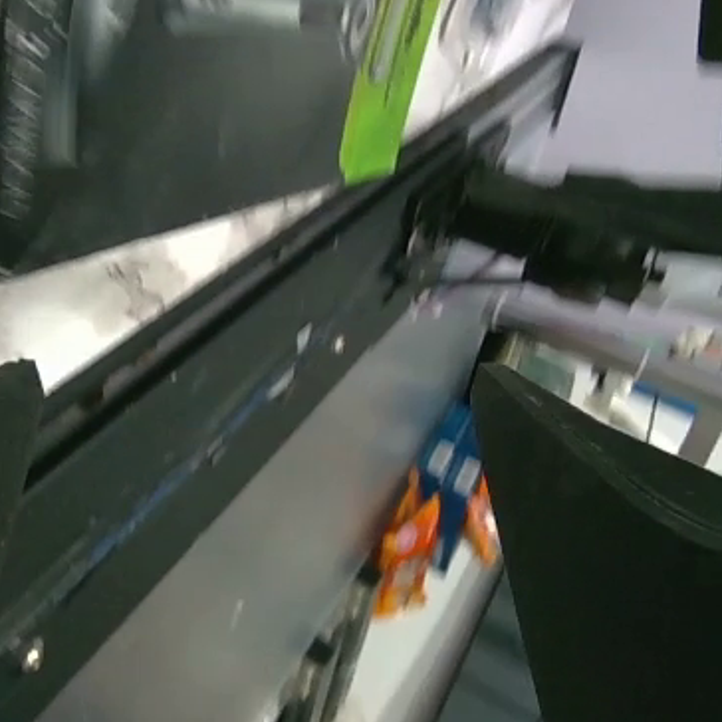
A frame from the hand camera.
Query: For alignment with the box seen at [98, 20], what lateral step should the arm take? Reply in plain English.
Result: Taken left-right from the claw, the box seen at [98, 20] is located 23 millimeters left.
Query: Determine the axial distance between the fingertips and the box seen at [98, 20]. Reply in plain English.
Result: Measured along the approach axis, the fingertips are short of the box seen at [98, 20] by 27 millimeters.
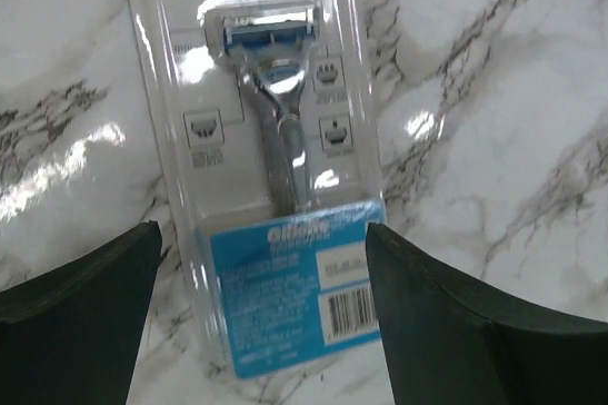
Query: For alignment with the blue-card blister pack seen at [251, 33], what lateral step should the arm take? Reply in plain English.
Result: Taken left-right from the claw, the blue-card blister pack is located 6 millimeters left.
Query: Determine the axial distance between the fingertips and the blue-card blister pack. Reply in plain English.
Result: Measured along the approach axis, the fingertips are short of the blue-card blister pack by 86 millimeters.
